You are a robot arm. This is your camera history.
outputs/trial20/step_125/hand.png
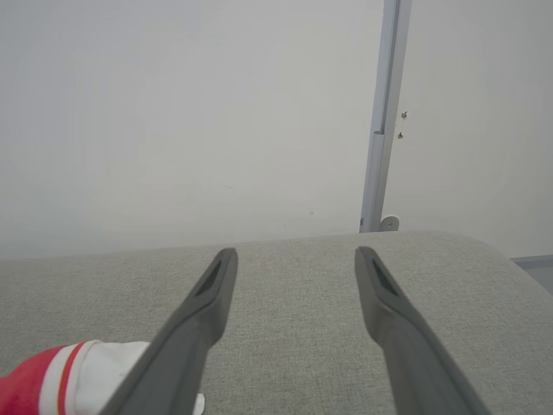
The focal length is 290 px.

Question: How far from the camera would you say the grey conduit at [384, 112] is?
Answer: The depth is 20.9 inches.

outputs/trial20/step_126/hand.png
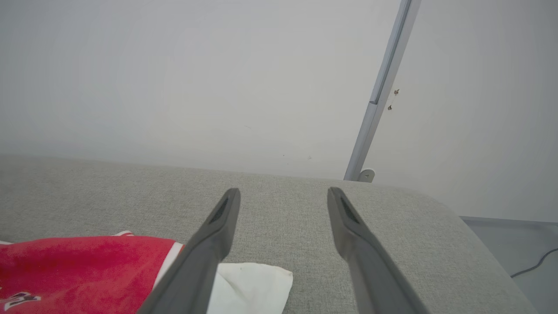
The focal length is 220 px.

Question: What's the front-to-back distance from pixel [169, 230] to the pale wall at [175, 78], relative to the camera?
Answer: The gap is 6.8 inches.

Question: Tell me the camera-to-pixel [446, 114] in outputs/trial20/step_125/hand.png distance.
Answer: It's 21.2 inches away.

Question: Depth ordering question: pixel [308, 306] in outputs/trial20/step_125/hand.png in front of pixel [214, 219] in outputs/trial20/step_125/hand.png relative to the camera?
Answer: yep

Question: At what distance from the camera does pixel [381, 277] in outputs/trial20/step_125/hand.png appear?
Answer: I'd estimate 3.5 inches.

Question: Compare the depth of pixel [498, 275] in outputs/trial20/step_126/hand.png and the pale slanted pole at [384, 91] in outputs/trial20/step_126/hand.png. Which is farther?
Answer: The pale slanted pole at [384, 91] in outputs/trial20/step_126/hand.png is more distant.

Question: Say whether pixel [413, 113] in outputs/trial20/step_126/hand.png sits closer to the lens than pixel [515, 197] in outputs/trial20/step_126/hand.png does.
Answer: yep

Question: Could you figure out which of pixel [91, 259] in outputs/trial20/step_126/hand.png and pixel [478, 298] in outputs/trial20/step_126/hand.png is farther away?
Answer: That's pixel [478, 298] in outputs/trial20/step_126/hand.png.

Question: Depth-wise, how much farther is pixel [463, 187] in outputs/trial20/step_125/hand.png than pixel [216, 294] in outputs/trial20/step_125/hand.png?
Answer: By about 21.0 inches.

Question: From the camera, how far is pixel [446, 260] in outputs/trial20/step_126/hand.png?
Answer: Estimated at 10.2 inches.

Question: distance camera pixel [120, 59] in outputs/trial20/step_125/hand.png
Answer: The depth is 16.3 inches.

